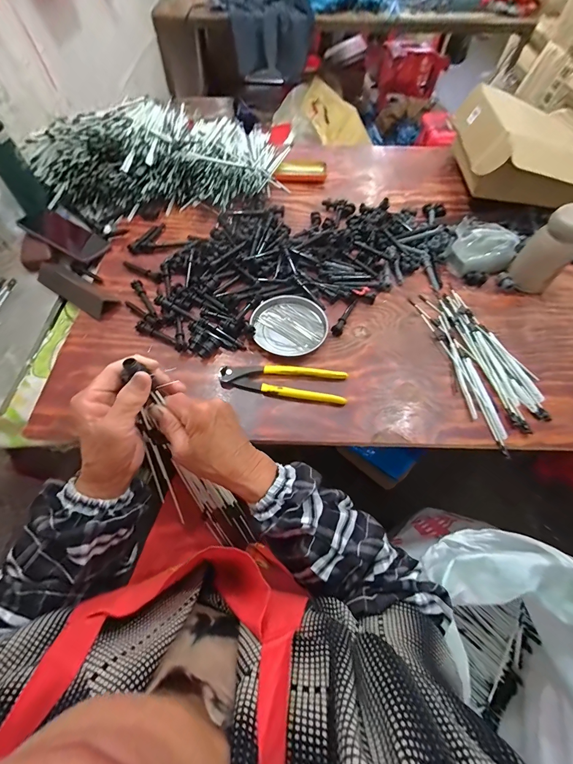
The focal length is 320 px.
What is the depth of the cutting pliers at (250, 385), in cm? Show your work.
Edge pixels: (219, 382), (345, 398)
True size across the view ≈ 20.8 cm
Size in pixels = √((345 − 219)² + (398 − 382)²) = 127 px
Depth = focal length × true size / size in pixels = 320 × 20.8 / 127 = 52.4 cm
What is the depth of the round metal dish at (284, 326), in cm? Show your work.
Edge pixels: (249, 323), (328, 323)
True size across the view ≈ 14.4 cm
Size in pixels = 328 − 249 = 79 px
Depth = focal length × true size / size in pixels = 320 × 14.4 / 79 = 58.3 cm
